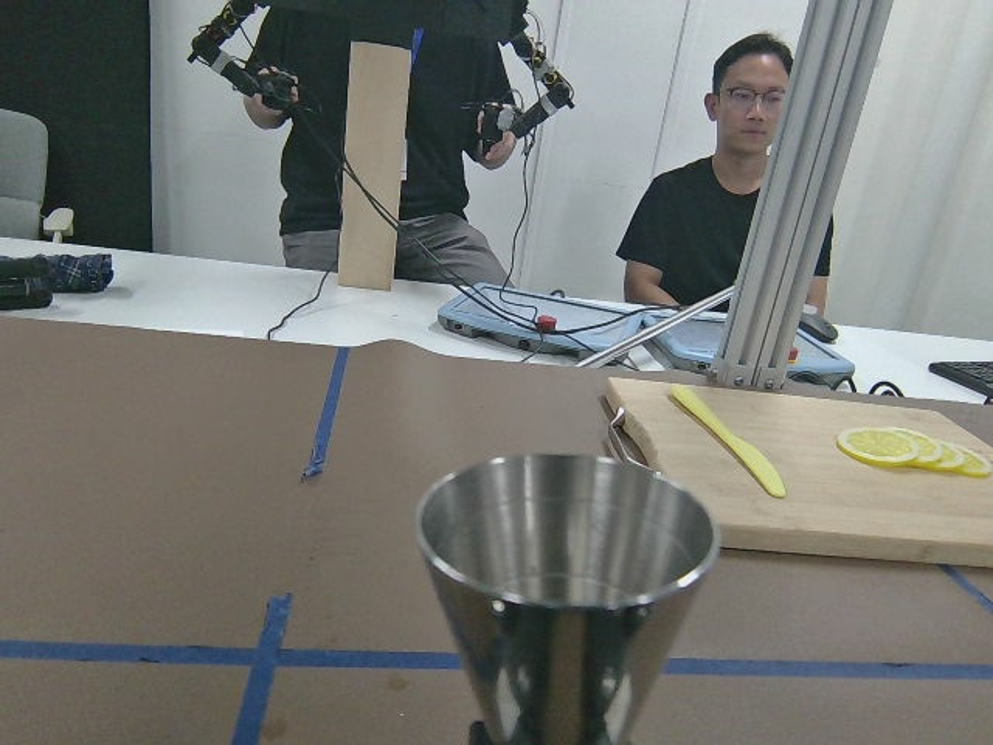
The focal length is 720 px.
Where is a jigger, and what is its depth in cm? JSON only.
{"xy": [567, 559], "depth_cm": 16.2}
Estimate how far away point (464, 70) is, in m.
1.537
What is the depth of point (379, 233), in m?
1.233
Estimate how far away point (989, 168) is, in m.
2.283
